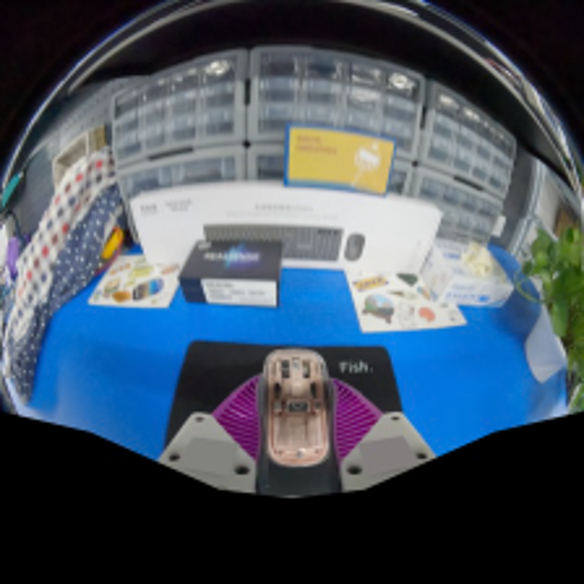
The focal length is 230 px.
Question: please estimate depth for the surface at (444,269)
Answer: Around 32.5 cm.

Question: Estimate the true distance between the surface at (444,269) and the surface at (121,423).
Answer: Around 53.1 cm.

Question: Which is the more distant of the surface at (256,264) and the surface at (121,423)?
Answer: The surface at (256,264).

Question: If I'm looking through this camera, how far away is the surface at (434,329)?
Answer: Around 30.5 cm.

